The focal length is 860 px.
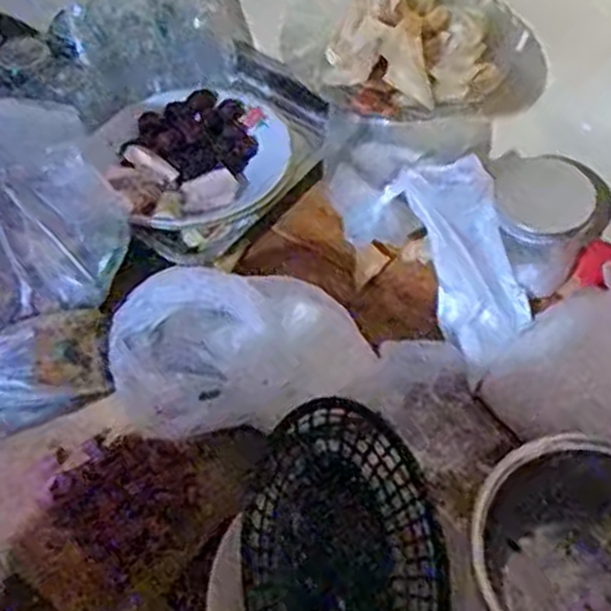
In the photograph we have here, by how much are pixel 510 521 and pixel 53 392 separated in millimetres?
384

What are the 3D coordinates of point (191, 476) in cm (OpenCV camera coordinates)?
(-9.0, 13.3, 69.2)

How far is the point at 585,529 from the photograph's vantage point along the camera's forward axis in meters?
0.694

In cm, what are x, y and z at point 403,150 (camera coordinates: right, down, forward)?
(10.0, -15.8, 87.9)

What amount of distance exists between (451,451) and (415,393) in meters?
0.054

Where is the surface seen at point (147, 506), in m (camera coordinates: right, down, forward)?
(-0.124, 0.156, 0.686)

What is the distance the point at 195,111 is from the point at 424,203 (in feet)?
1.024

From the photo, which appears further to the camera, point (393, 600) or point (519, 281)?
point (519, 281)

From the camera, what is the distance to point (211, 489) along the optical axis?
0.689 meters

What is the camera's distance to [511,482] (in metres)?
0.703

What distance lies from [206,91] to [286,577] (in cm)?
54.4

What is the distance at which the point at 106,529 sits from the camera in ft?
2.240

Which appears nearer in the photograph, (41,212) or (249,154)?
(41,212)

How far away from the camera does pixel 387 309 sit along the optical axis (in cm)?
88.9

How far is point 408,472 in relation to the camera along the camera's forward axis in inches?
25.71

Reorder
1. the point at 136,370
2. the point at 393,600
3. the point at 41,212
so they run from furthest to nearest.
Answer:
1. the point at 41,212
2. the point at 136,370
3. the point at 393,600

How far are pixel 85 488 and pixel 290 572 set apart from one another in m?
0.184

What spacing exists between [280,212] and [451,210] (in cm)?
19.0

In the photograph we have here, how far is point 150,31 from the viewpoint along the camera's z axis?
95.7 centimetres

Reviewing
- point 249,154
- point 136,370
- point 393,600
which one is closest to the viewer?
point 393,600

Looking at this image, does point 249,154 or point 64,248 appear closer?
point 64,248

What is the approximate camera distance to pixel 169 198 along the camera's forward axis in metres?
0.853

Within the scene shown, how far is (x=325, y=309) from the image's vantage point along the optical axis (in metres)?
0.765
